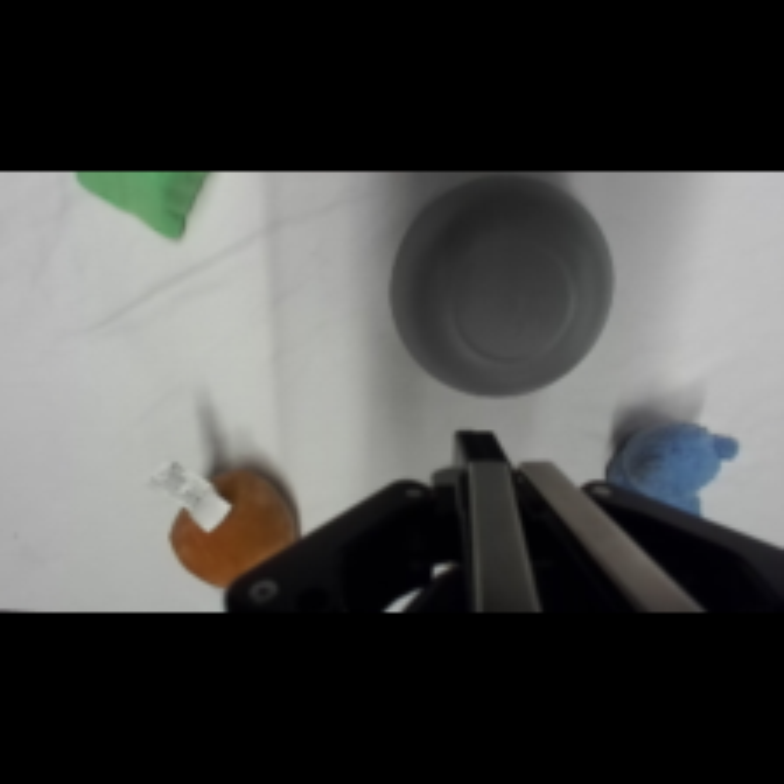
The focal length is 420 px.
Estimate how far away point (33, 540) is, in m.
0.45
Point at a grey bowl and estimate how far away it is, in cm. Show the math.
Pixel: (505, 285)
Edges: (390, 288), (610, 288)
Size in pixels = 610 - 390 = 220 px
True size ≈ 16.0 cm
Distance = focal length * true size / size in pixels = 420 * 16.0 / 220 = 30.5 cm
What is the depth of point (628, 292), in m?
0.35
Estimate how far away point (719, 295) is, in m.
0.34
